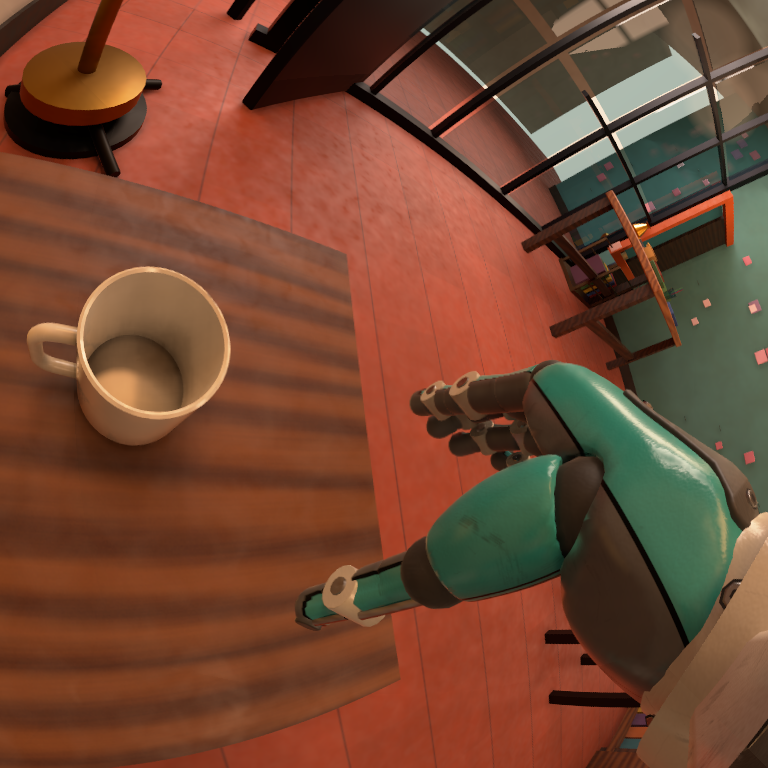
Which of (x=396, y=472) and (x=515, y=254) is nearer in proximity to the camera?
(x=396, y=472)

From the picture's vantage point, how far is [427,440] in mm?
1224

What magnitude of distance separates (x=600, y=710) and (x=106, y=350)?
291.2cm

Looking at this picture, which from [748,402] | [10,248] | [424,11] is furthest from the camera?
[748,402]

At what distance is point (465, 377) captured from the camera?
11.3cm

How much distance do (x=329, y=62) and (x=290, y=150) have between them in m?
0.452

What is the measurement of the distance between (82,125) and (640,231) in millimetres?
2920

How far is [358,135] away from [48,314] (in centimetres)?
174.2

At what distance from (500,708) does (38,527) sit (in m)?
1.536

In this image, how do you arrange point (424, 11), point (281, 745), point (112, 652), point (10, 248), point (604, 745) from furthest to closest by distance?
point (604, 745) > point (424, 11) > point (281, 745) > point (10, 248) > point (112, 652)

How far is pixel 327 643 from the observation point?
31.4 cm

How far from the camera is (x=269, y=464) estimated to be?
1.124 feet

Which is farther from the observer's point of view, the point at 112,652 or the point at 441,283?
the point at 441,283

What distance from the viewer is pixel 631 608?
0.116ft

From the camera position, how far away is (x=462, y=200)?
2.139 m

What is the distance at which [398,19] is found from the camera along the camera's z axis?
1.144 metres

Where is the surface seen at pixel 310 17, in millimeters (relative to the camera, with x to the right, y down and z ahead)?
(-229, -1141, 837)

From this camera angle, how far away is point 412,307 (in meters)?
1.398

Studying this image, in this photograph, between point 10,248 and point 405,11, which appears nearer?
point 10,248

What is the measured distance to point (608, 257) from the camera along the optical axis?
163.53 inches

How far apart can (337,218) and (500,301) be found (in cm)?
106.4

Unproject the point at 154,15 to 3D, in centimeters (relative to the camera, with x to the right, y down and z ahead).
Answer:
(-94.7, -152.1, 91.2)

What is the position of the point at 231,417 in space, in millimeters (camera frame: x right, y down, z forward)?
(-135, 30, 331)
